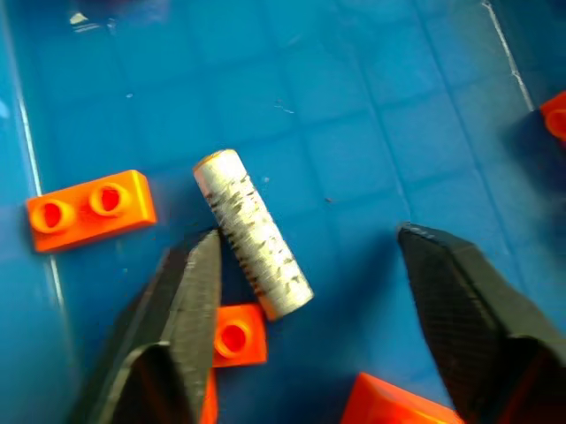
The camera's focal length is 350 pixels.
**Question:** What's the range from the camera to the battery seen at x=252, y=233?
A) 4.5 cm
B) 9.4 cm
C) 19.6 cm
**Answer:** B

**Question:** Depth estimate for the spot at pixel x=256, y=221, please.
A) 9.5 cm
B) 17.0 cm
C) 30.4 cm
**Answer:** A

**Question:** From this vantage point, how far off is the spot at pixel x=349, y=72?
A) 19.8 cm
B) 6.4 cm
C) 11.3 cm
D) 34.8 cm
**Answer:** C

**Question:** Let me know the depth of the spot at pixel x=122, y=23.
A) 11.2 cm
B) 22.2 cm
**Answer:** A

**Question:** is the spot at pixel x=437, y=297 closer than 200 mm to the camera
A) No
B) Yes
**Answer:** B

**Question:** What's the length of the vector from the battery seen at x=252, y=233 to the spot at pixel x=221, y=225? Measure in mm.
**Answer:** 10 mm.

